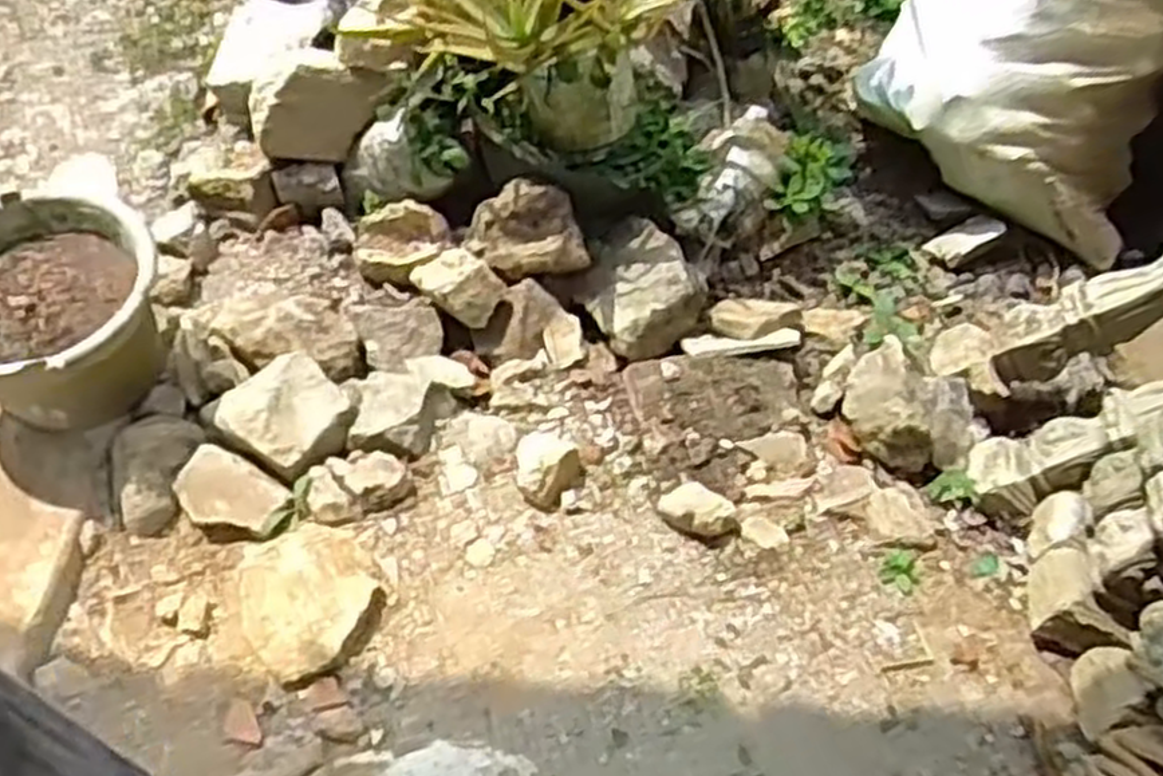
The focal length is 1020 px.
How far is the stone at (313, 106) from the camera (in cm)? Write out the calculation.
Edge pixels: (248, 95), (388, 95)
True size ≈ 22.2 cm
Size in the image = 388 - 248 = 140 px
Distance from the camera = focal length * true size / size in the image = 1020 * 22.2 / 140 = 161.7 cm
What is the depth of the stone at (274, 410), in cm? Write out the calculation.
Edge pixels: (232, 449), (333, 381)
True size ≈ 16.2 cm
Size in the image = sqrt((333 - 232)^2 + (449 - 381)^2) = 122 px
Distance from the camera = focal length * true size / size in the image = 1020 * 16.2 / 122 = 135.4 cm
